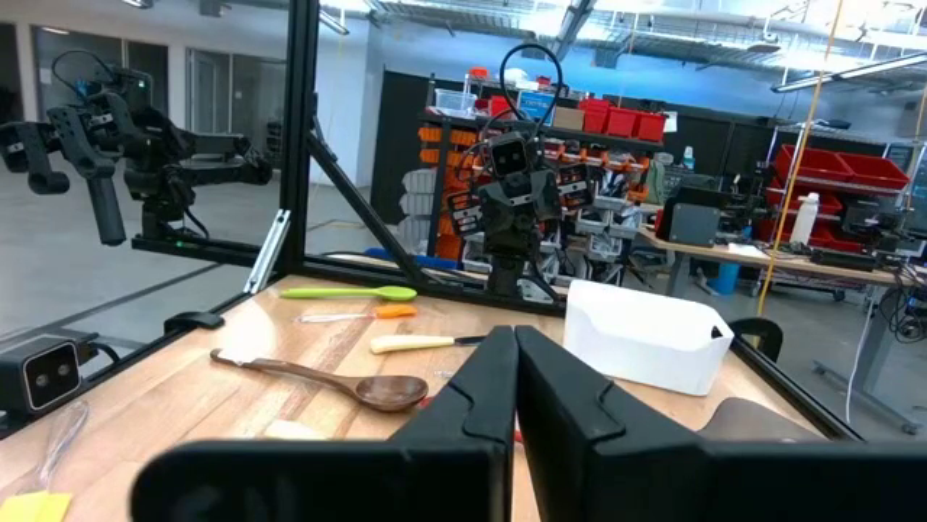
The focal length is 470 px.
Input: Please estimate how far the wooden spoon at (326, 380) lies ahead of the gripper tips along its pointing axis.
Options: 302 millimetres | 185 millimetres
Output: 302 millimetres
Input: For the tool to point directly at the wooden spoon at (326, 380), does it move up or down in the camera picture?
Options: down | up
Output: down
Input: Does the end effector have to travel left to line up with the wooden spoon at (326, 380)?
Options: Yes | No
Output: Yes
